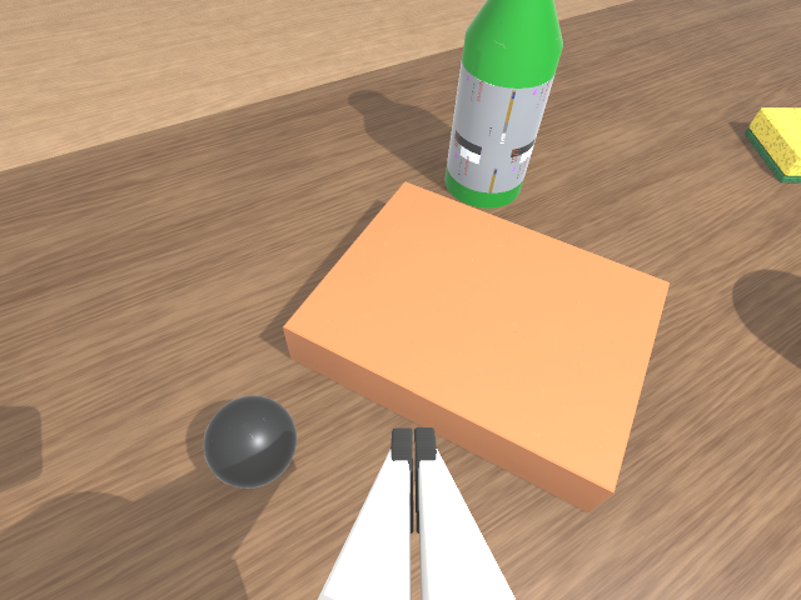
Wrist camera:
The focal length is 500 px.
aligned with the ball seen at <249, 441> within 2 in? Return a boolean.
False
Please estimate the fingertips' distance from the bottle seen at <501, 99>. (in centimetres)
23.7 cm.
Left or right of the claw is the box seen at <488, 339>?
Right.
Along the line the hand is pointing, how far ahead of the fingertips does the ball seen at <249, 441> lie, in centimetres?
5.9 cm.
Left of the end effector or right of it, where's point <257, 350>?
Left.
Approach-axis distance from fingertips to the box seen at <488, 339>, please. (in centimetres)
11.4 cm.
